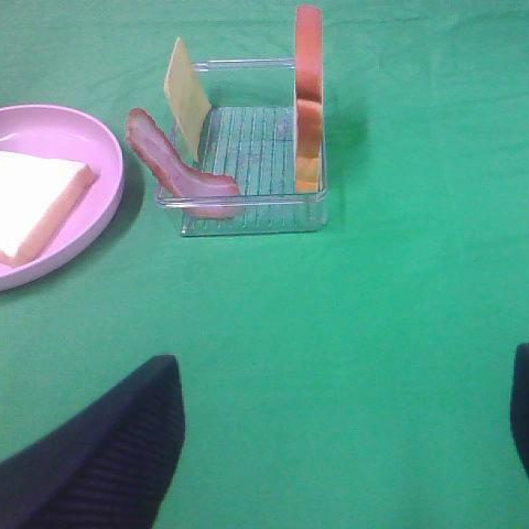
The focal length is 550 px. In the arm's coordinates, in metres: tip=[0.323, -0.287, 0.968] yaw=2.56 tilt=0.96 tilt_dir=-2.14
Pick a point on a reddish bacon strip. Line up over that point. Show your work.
Reddish bacon strip: pixel (187, 182)
Going straight down, the gripper lands: below the image
Offset right in the image ≈ -0.120 m
Offset up in the image ≈ 0.252 m
Image right, in the arm's axes = (cos(yaw), sin(yaw)) = (cos(2.56), sin(2.56)) = (-0.836, 0.549)
Image up, in the arm's axes = (-sin(yaw), cos(yaw)) = (-0.549, -0.836)
Move = offset right × image right + offset up × image up = -0.120 × (-0.836, 0.549) + 0.252 × (-0.549, -0.836) = (-0.038, -0.277) m
Goal = tip + move = (0.323, -0.287) + (-0.038, -0.277) = (0.285, -0.564) m
Length of the move = √((-0.038)² + (-0.277)²) = 0.280 m
Lined up to begin with (within 0.02 m)? 0.280 ≥ 0.02, so no
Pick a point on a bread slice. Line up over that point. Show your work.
Bread slice: pixel (35, 192)
Going straight down, the gripper lands: below the image
Offset right in the image ≈ -0.246 m
Offset up in the image ≈ 0.251 m
Image right, in the arm's axes = (cos(yaw), sin(yaw)) = (cos(2.56), sin(2.56)) = (-0.836, 0.549)
Image up, in the arm's axes = (-sin(yaw), cos(yaw)) = (-0.549, -0.836)
Move = offset right × image right + offset up × image up = -0.246 × (-0.836, 0.549) + 0.251 × (-0.549, -0.836) = (0.068, -0.345) m
Goal = tip + move = (0.323, -0.287) + (0.068, -0.345) = (0.391, -0.632) m
Length of the move = √(0.068² + (-0.345)²) = 0.352 m
Lined up to begin with (within 0.02 m)? 0.352 ≥ 0.02, so no
